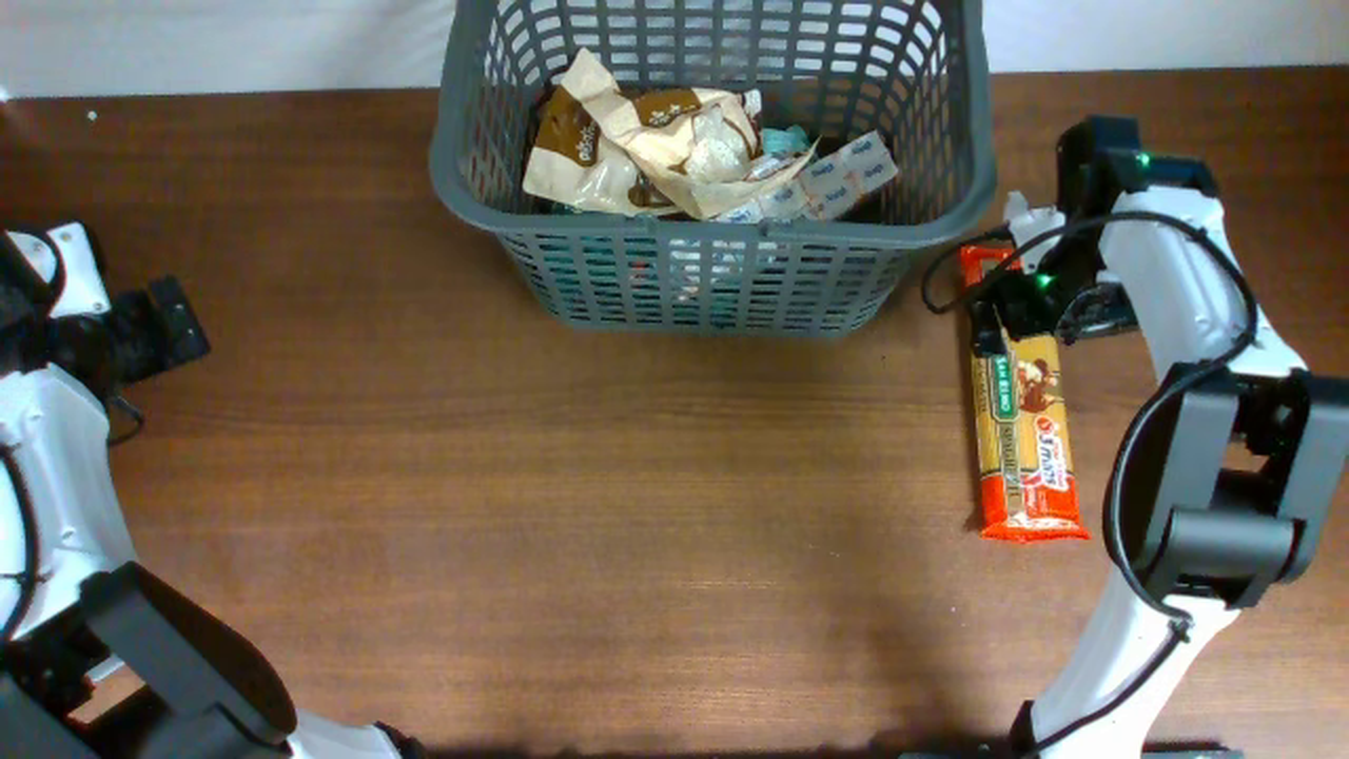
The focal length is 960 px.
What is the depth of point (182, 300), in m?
0.755
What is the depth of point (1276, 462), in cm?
54.4
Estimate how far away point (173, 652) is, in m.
0.432
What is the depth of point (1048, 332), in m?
0.812
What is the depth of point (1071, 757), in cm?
65.6
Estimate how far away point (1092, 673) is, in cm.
62.0
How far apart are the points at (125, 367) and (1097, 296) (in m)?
0.752
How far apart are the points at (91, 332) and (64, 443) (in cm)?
19.3
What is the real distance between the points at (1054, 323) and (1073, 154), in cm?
14.1
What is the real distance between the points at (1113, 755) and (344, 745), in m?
0.512
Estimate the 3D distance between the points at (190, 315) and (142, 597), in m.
0.389
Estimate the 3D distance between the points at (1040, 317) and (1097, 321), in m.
0.048
